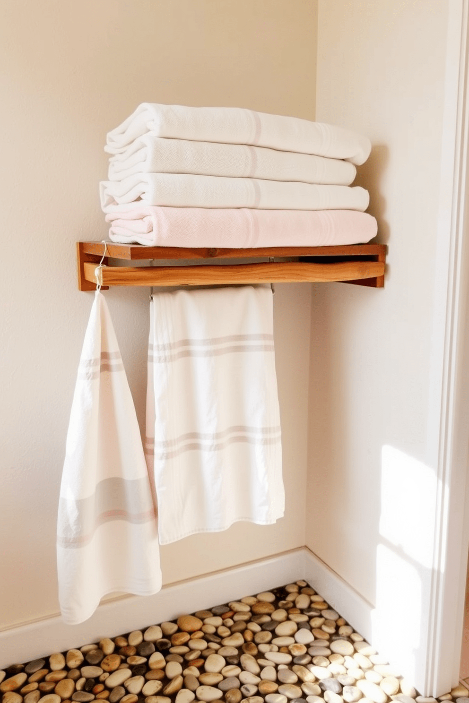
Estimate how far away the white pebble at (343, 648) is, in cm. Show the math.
Edge pixels: (329, 647), (353, 647)
Physical size ≈ 6.1 cm
Apparent size = 353 - 329 = 24 px
Focal length ≈ 590 px
Depth = focal length · physical size / apparent size = 590 · 6.1 / 24 = 150.0 cm
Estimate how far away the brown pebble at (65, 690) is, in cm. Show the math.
Edge pixels: (64, 678), (64, 699)
Physical size ≈ 4.8 cm
Apparent size = 699 - 678 = 21 px
Depth = focal length · physical size / apparent size = 590 · 4.8 / 21 = 134.9 cm
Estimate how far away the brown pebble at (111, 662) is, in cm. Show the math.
Edge pixels: (100, 663), (120, 663)
Physical size ≈ 4.9 cm
Apparent size = 120 - 100 = 20 px
Depth = focal length · physical size / apparent size = 590 · 4.9 / 20 = 144.6 cm
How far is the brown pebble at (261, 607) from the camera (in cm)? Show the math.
Edge pixels: (251, 607), (275, 608)
Physical size ≈ 6.8 cm
Apparent size = √((275 - 251)² + (608 - 607)²) = 24 px
Depth = focal length · physical size / apparent size = 590 · 6.8 / 24 = 167.2 cm
